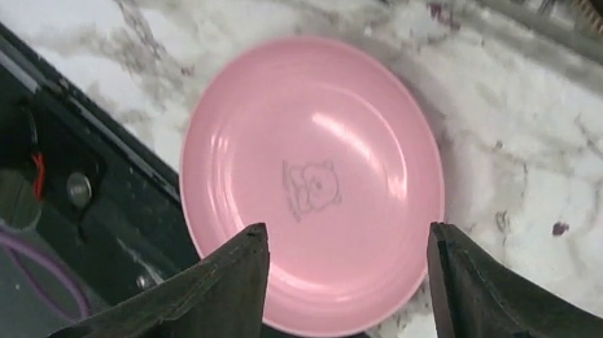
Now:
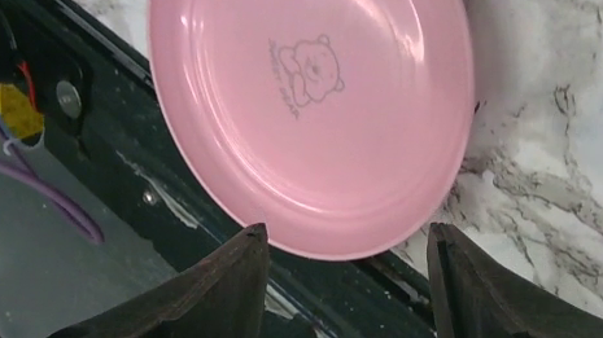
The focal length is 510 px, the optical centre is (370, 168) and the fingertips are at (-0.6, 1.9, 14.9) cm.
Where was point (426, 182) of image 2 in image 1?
[401, 276]
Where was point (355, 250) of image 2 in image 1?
[336, 329]
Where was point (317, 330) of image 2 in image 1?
out of view
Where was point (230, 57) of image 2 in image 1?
[246, 169]
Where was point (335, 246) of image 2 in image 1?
[318, 325]
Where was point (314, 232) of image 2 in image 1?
[301, 313]
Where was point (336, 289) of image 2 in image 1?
out of view
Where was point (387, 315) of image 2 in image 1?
out of view
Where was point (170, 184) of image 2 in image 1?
[165, 270]
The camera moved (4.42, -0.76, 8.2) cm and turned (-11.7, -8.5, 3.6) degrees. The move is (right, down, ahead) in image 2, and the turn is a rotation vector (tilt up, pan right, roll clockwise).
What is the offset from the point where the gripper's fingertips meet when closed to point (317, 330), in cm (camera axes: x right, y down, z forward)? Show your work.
Same point in image 1: out of view, so can't triangulate
Depth: about 33.9 cm
Right of the camera: about -3.6 cm
Down from the camera: about 10.9 cm
From the fingertips = (right, down, depth) - fingertips = (-3.6, 10.9, 33.9) - (-0.6, 1.9, 14.9) = (-3.0, 9.0, 19.0) cm
If I closed now, would that point be between the fingertips? no
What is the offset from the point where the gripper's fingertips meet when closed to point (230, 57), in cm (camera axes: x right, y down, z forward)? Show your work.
Same point in image 1: (246, 169)
Lens distortion: small
Corrected for the turn = (246, 169) rotated by (11.7, 8.5, -3.6) degrees = (320, 70)
Shift in x = 320 - 230 = 90 px
Pixels from centre = 320 - 370 = -50 px
Depth = (focal length * move right - pixels from centre * move ahead) / shift = (510 * 4.42 - (-50) * 8.2) / 90 = (2254.2 - (-410)) / 90 = 2664.2 / 90 = 29.6 cm
Right of the camera = (x - centre x) * depth / focal length = (230 - 370) * 29.6 / 510 = -8.1 cm
Down from the camera = (y - centre y) * depth / focal length = (57 - 168) * 29.6 / 510 = -6.4 cm
From the fingertips = (right, down, depth) - fingertips = (-8.1, -6.4, 29.6) - (-0.6, 1.9, 14.9) = (-7.5, -8.3, 14.7) cm
If I closed now, would that point be between the fingertips? no
